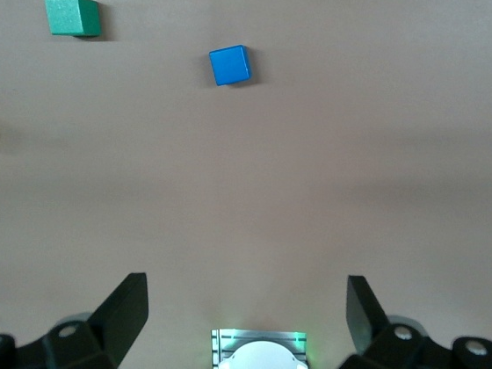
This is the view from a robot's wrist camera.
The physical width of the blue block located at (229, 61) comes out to 2.1 inches.
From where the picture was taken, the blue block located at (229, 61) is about 19.3 inches away.
